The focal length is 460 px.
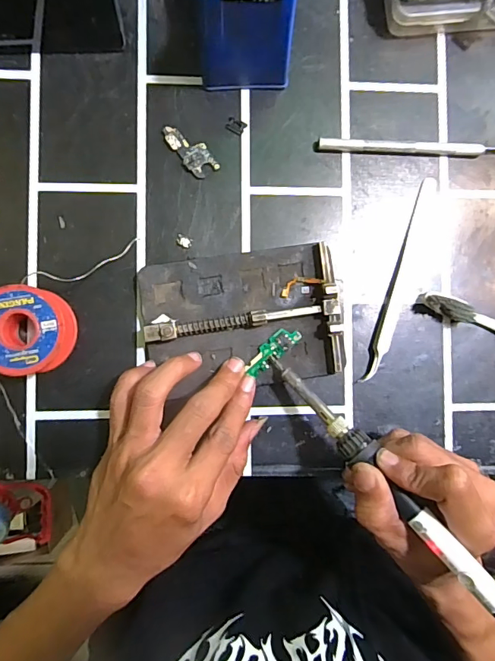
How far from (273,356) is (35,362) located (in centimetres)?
14.8

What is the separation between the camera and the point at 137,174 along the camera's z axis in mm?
308

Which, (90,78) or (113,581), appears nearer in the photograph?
(113,581)

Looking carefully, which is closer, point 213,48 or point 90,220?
point 213,48

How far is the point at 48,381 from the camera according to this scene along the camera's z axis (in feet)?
0.986

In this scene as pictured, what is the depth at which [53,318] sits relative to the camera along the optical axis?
0.276 m

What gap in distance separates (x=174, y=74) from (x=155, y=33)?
3.1cm

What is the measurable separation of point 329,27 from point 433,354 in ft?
0.794

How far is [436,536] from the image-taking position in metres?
0.246

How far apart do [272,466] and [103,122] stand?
259mm

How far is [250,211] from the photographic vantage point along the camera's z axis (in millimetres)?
313

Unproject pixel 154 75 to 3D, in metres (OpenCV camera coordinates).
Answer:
(-0.064, -0.174, 0.312)

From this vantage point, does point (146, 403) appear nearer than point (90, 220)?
Yes

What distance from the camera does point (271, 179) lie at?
31.5 centimetres

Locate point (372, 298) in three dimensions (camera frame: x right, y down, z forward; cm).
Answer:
(8.6, -2.2, 31.5)

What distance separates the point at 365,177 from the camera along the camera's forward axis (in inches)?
12.59

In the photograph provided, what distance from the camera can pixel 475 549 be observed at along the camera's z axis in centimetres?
24.3

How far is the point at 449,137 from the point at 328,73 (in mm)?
98

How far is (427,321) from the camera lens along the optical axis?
0.319 meters

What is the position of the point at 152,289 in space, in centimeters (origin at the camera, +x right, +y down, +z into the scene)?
(-6.2, -2.7, 29.8)

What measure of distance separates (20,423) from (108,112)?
0.705 ft
